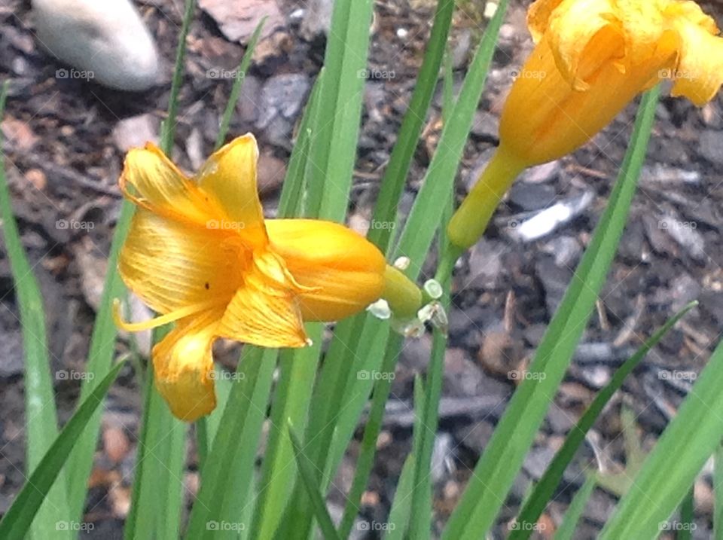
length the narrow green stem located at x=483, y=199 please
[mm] 26 mm
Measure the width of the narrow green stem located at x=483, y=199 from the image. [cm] 0.8 cm
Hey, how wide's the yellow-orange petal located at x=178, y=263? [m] 0.020 m
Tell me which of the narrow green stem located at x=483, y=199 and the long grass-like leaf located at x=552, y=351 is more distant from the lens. the long grass-like leaf
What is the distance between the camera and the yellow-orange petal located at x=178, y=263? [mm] 296 mm
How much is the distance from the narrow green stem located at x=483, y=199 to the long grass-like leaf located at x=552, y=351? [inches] 3.2 in
